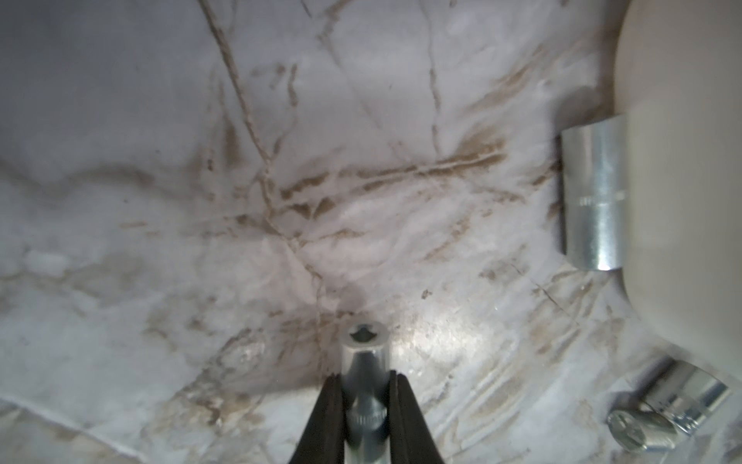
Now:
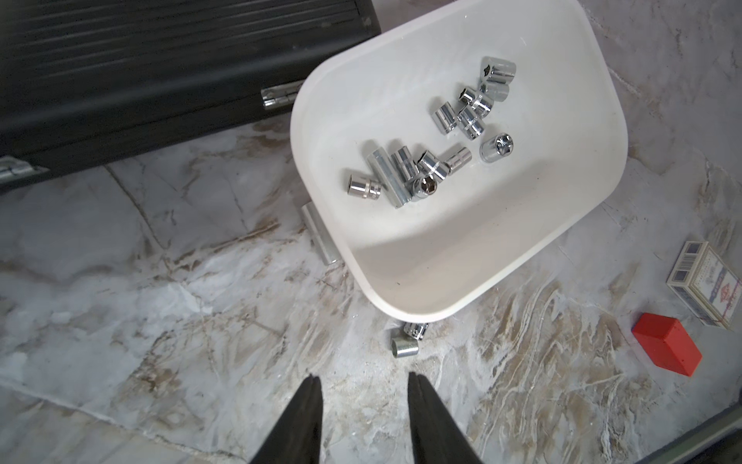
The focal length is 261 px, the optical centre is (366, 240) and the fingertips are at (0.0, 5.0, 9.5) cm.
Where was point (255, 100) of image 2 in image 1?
out of view
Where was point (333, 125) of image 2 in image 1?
out of view
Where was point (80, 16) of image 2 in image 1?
out of view
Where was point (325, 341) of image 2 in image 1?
[513, 393]
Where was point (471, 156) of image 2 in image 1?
out of view
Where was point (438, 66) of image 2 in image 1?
out of view
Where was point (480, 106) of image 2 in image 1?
out of view
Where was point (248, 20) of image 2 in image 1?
out of view
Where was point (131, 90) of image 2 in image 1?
out of view
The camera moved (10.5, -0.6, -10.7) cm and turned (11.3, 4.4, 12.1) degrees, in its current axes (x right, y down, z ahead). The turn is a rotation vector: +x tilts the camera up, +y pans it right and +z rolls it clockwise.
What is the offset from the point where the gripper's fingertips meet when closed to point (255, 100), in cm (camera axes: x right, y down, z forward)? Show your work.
Match in image 1: out of view, so can't triangulate
Estimated depth: about 16.7 cm
Right of the camera: about -7.1 cm
Down from the camera: about -8.4 cm
From the fingertips = (right, down, depth) - fingertips = (-7.1, -8.4, 16.7) - (0.0, 5.0, 9.5) = (-7.1, -13.4, 7.2) cm
If I closed now, would that point be between the fingertips? no
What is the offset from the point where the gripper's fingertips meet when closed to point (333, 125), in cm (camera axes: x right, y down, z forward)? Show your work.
Match in image 1: out of view, so can't triangulate
Estimated depth: about 20.5 cm
Right of the camera: about -2.6 cm
Down from the camera: about -8.5 cm
From the fingertips = (right, down, depth) - fingertips = (-2.6, -8.5, 20.5) - (0.0, 5.0, 9.5) = (-2.6, -13.5, 11.0) cm
If I closed now, would that point be between the fingertips? no
